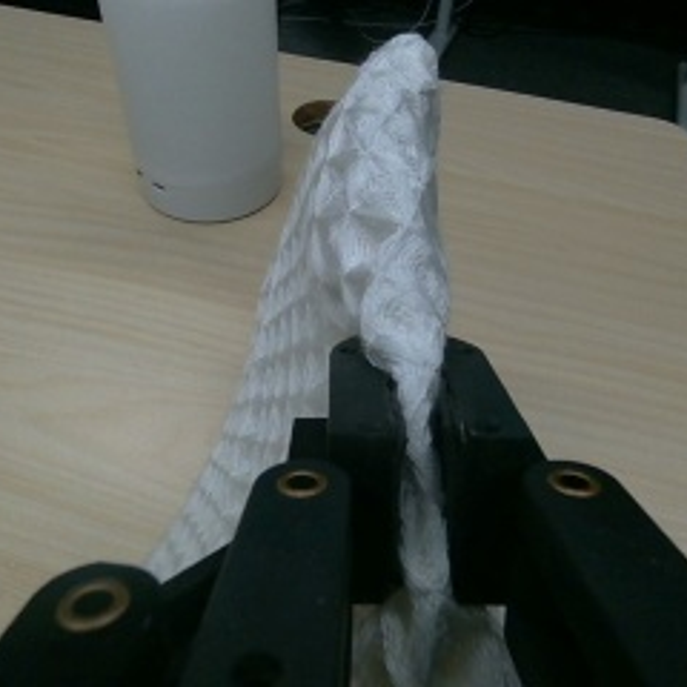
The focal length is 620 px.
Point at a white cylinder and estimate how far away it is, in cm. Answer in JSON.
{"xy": [193, 47], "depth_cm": 27.5}
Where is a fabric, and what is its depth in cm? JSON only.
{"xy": [356, 279], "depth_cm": 10.0}
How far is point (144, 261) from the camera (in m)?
0.33
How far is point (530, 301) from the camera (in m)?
0.32
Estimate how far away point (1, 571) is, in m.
0.22
